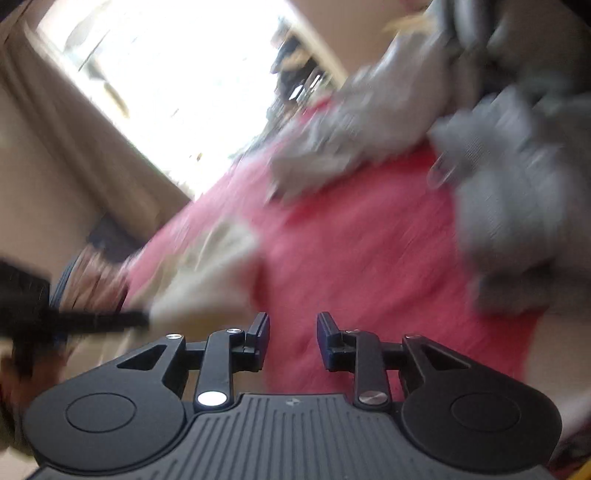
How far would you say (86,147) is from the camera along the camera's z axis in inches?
44.52

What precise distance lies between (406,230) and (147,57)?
306.8cm

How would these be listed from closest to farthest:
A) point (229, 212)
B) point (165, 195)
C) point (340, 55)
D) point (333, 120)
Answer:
point (333, 120) < point (229, 212) < point (340, 55) < point (165, 195)

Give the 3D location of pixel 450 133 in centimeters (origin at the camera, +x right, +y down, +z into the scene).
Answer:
(9.1, -7.3, 13.5)

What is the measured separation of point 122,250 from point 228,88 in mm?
1964

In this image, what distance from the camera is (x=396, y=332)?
13.6cm

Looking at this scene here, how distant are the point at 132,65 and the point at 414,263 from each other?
313.8cm

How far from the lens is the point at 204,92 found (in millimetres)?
2349

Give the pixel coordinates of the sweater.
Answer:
(207, 280)

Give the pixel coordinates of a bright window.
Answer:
[177, 92]

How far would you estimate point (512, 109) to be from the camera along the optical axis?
0.099 m

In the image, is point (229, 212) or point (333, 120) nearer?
point (333, 120)

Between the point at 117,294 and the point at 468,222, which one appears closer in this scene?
the point at 468,222

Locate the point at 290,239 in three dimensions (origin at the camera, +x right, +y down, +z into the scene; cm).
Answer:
(-0.7, -1.4, 26.0)

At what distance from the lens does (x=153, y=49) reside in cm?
187.2

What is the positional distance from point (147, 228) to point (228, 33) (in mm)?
2086

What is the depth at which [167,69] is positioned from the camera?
6.806 ft

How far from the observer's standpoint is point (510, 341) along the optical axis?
9.2 cm

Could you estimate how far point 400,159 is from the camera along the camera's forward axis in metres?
0.238
